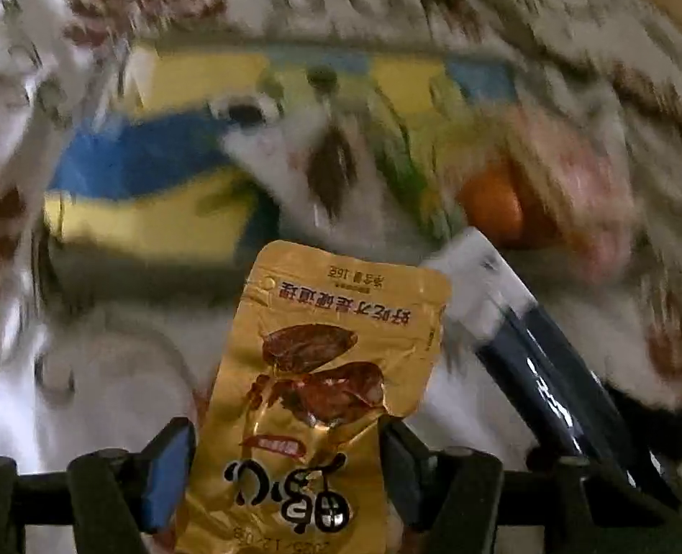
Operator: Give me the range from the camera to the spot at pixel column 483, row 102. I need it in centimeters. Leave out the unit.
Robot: 44.1
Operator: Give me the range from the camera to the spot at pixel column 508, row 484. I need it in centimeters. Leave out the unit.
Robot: 9.5
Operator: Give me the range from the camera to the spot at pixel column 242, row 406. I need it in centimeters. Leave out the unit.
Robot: 14.5
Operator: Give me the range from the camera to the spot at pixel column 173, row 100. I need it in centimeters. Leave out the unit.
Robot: 37.6
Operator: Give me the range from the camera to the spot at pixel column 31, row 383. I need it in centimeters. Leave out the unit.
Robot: 20.1
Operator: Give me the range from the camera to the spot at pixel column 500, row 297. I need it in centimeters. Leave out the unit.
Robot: 20.9
